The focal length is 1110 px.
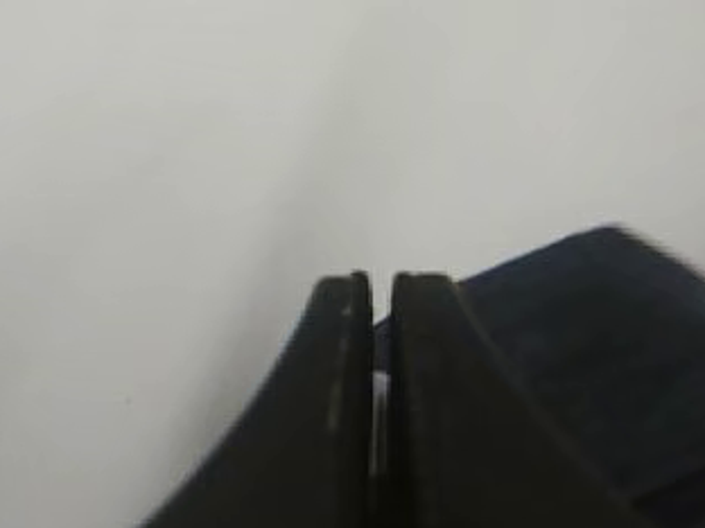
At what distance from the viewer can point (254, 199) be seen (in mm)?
485

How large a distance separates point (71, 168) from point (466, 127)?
0.212 m

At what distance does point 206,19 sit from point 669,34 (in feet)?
0.813

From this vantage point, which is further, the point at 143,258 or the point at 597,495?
the point at 143,258

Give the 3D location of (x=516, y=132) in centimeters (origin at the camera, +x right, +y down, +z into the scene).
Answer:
(6.6, -5.3, 43.9)

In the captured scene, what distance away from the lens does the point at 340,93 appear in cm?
49.5

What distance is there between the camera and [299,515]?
77 millimetres

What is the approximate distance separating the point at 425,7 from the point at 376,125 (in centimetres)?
6.6

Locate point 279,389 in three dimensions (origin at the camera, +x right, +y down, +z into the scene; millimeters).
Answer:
(-6, 10, 94)

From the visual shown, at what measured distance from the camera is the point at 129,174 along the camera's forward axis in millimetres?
530

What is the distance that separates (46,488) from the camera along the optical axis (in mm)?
458

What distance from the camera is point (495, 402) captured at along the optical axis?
0.091 meters

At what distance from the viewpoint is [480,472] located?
82 mm

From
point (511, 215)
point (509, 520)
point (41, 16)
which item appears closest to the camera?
point (509, 520)

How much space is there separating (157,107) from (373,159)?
0.138m

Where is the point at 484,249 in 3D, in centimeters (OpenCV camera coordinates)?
(5.0, -0.6, 42.0)

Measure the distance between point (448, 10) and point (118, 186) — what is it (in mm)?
177

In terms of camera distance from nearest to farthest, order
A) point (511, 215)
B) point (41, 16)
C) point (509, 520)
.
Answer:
point (509, 520), point (511, 215), point (41, 16)

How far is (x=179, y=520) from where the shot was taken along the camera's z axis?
7.7cm

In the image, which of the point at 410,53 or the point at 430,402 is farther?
the point at 410,53

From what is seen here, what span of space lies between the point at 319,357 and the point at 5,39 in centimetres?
59.5

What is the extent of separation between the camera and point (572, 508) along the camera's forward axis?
77mm

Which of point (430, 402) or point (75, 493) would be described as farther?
point (75, 493)
